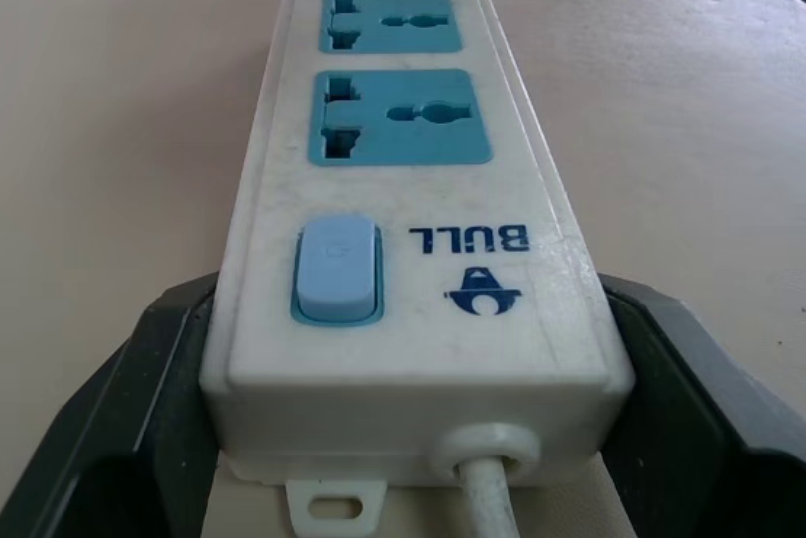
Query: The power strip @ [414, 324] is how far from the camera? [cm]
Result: The z-distance from the camera to the power strip @ [414, 324] is 7.8cm.
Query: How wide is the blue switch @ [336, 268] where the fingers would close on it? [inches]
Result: In reality, the blue switch @ [336, 268] is 0.4in wide.
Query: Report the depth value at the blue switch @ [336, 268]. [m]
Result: From the viewpoint of this photo, the blue switch @ [336, 268] is 0.082m away.
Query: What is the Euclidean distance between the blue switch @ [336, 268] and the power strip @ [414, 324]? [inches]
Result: The direct distance between the blue switch @ [336, 268] and the power strip @ [414, 324] works out to 0.5in.
